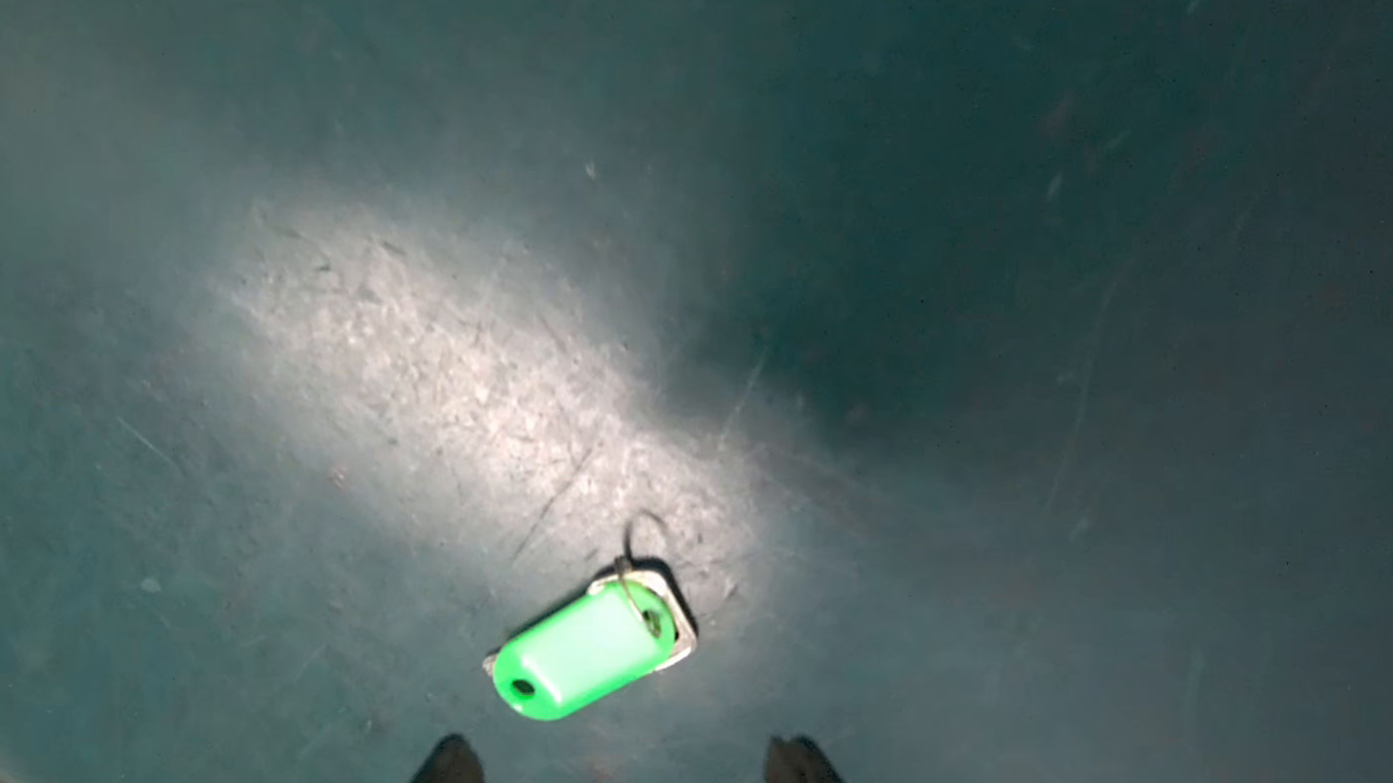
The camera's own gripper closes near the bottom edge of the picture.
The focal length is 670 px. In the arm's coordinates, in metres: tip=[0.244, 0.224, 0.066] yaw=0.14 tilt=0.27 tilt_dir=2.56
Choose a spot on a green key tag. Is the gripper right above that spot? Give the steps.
Green key tag: pixel (619, 632)
Going straight down, the gripper lands at: (671, 564)
Error right in the image ≈ -0.011 m
Error up in the image ≈ -0.017 m
Image right, in the arm's axes = (cos(yaw), sin(yaw)) = (cos(0.14), sin(0.14)) = (0.990, 0.140)
Image up, in the arm's axes = (-sin(yaw), cos(yaw)) = (-0.140, 0.990)
Move = error right × image right + error up × image up = -0.011 × (0.990, 0.140) + (-0.017) × (-0.140, 0.990) = (-0.009, -0.018) m
New position = tip + move = (0.244, 0.224) + (-0.009, -0.018) = (0.235, 0.206) m
Length of the move = √((-0.009)² + (-0.018)²) = 0.02012 m
Lined up (within 0.02 m)? 0.02012 ≥ 0.02, so no
